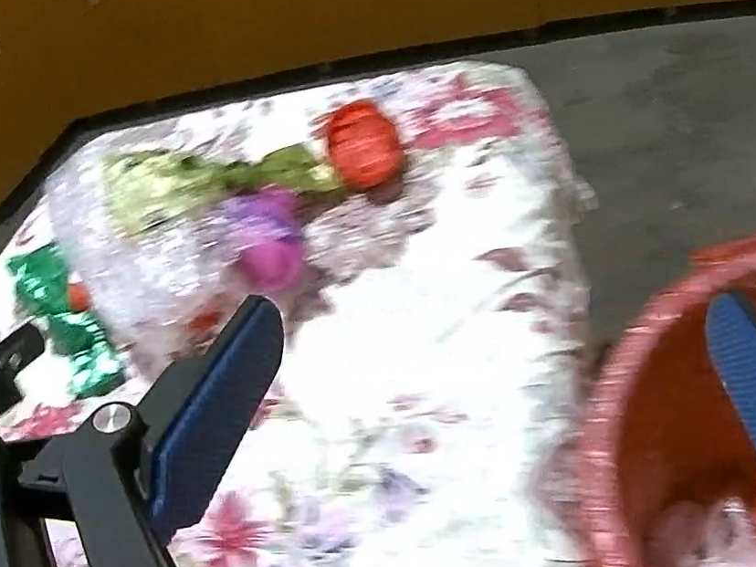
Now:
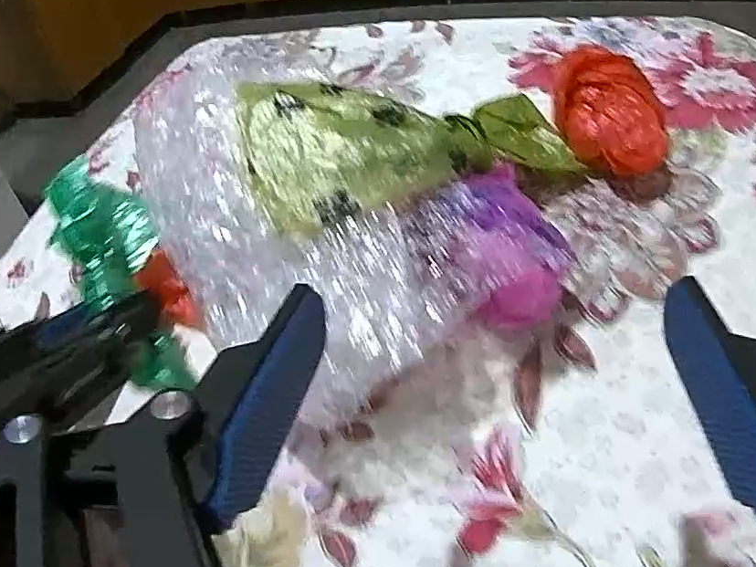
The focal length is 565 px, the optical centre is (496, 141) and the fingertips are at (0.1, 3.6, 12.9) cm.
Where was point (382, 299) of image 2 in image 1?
[181, 269]
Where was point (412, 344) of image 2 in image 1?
[199, 294]
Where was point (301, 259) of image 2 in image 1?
[138, 250]
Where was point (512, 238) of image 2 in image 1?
[255, 226]
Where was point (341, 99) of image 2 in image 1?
[164, 157]
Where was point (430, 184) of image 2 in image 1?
[211, 200]
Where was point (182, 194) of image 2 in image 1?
[73, 226]
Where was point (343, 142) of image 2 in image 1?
[160, 181]
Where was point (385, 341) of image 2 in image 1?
[185, 293]
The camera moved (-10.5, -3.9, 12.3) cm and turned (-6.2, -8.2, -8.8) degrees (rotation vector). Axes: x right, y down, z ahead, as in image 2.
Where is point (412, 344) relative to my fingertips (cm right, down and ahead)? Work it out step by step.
Same point in image 1: (199, 294)
Lens distortion: large, but it mostly cancels out here
With the camera's turn undone = (199, 294) rotated by (6.2, 8.2, 8.8) degrees = (286, 186)
Disparity in y = 186 − 344 = -158 px
Pixels from centre = 186 − 141 = 45 px
Depth = (focal length × move down − pixels from centre × move ahead) ÷ disparity = (565 × (-3.9) − 45 × 12.3) ÷ (-158) = (-2203.5 − 553.5) ÷ (-158) = -2757 ÷ (-158) = 17.4 cm
Right of the camera ≈ -2.7 cm
Down from the camera ≈ 6.6 cm
From the fingertips = (right, down, depth) − fingertips = (-2.7, 6.6, 17.4) − (0.1, 3.6, 12.9) = (-2.8, 3.0, 4.5) cm
Between the fingers? no
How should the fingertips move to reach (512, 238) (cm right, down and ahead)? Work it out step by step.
Same point in image 1: (255, 226)
Lens distortion: too large to triangulate
Estimated depth ≈ 20.8 cm
Right of the camera = (x − centre x) × depth ÷ focal length = (512 − 496) × 20.8 ÷ 565 = 0.6 cm
Down from the camera = (y − centre y) × depth ÷ focal length = (238 − 141) × 20.8 ÷ 565 = 3.6 cm
From the fingertips = (right, down, depth) − fingertips = (0.6, 3.6, 20.8) − (0.1, 3.6, 12.9) = (0.5, 0.0, 7.9) cm
Between the fingers? no
